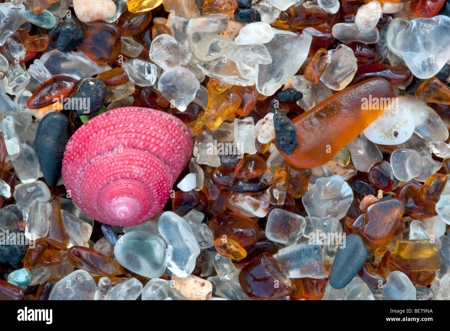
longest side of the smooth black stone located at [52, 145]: 11 mm
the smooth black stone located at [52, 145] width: 5 mm
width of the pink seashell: 20 mm
